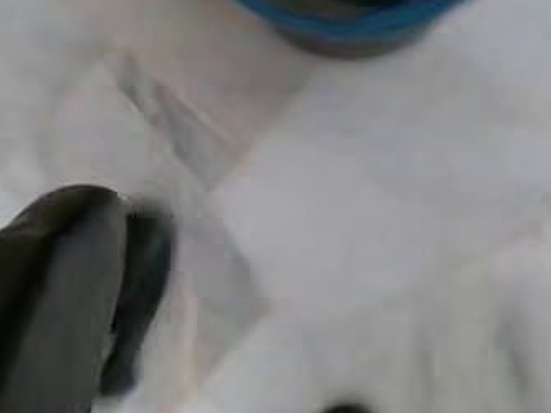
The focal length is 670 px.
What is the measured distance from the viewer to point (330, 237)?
694 mm

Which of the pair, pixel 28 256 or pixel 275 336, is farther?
pixel 275 336

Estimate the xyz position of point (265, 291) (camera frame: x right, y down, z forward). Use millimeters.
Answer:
(-14, 85, 695)

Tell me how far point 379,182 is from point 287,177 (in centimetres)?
9.6

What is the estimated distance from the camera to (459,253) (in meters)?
0.682

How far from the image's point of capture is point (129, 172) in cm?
72.1

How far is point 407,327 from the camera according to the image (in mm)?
683

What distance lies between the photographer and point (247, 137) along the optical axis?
71.1 centimetres

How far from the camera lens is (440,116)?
693 mm

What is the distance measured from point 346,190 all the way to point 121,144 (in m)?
0.249

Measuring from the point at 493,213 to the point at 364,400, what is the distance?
22.5 cm

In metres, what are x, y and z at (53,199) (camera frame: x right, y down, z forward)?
(-0.030, -0.001, 0.089)

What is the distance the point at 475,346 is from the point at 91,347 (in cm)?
63.9

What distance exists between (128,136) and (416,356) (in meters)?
0.378

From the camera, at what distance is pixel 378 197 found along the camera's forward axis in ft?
2.274

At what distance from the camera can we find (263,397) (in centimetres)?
68.6

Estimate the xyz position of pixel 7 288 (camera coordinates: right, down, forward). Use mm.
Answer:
(-27, 8, 67)

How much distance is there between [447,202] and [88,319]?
2.076 feet

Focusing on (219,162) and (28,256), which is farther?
(219,162)

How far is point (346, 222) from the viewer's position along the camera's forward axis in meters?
0.694
